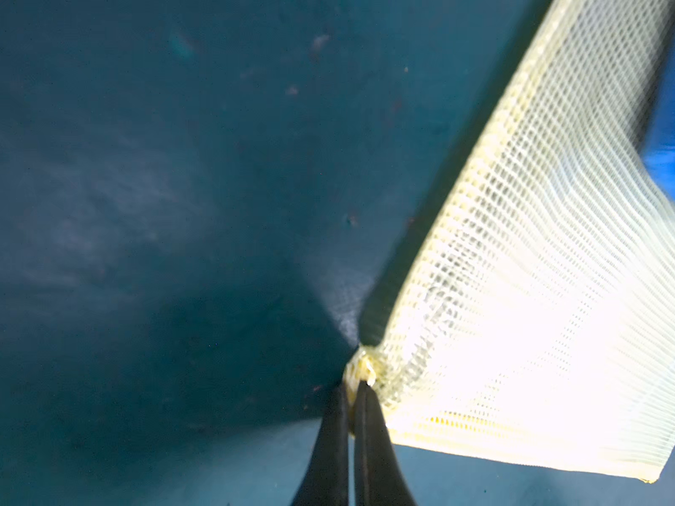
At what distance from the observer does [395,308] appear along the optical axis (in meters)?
0.09

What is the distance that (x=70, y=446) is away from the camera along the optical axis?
72mm

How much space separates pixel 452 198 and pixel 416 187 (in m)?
0.01

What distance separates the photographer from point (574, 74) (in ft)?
0.27

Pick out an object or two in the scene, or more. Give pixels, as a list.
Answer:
- mesh [547,306]

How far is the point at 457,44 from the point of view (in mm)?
70

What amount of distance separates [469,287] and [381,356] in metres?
0.04

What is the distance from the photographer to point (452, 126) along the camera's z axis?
0.249 ft

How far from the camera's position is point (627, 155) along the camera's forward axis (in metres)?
0.10

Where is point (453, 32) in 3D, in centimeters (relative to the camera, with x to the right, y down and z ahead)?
(2.9, -5.2, 6.9)

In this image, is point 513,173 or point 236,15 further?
point 513,173

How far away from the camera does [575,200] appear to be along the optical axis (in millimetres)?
99

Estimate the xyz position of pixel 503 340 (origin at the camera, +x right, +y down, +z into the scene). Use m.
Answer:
(0.065, 0.032, 0.106)

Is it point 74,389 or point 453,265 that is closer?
point 74,389

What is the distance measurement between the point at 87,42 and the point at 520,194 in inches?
4.38

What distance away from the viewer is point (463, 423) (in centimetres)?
11.2
